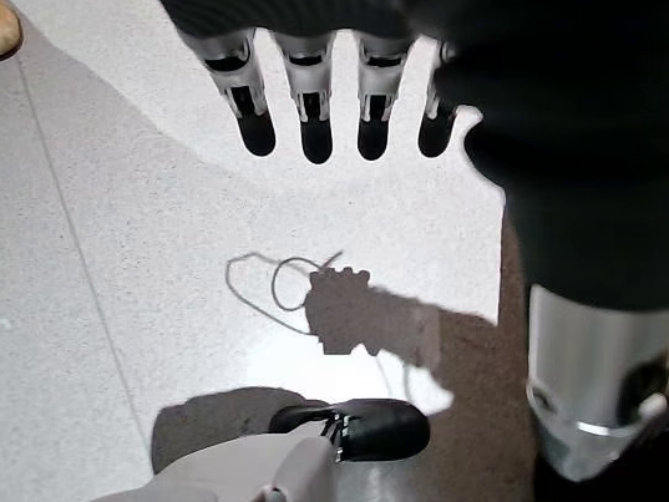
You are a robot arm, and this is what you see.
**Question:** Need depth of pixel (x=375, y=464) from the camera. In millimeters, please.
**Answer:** 458

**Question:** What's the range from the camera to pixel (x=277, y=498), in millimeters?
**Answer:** 213

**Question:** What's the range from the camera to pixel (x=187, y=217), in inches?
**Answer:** 20.4

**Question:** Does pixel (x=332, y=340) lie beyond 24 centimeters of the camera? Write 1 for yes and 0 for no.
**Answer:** 1

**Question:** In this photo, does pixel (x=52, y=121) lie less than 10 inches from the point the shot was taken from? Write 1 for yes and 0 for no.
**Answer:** 0

